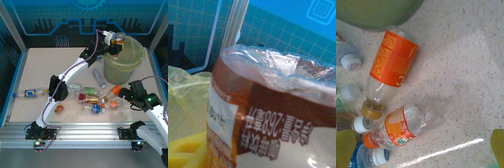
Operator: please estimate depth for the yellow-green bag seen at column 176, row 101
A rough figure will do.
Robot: 18 cm
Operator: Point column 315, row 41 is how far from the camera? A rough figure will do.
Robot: 41 cm
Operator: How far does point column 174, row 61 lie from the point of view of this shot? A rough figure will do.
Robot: 39 cm
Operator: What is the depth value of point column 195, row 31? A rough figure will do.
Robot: 40 cm
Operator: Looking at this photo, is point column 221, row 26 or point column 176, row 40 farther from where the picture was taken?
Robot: point column 221, row 26
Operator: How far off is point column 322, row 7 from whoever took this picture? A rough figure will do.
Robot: 38 cm
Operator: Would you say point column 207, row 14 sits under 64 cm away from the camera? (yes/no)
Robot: yes
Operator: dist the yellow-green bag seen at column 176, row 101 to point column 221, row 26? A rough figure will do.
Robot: 37 cm
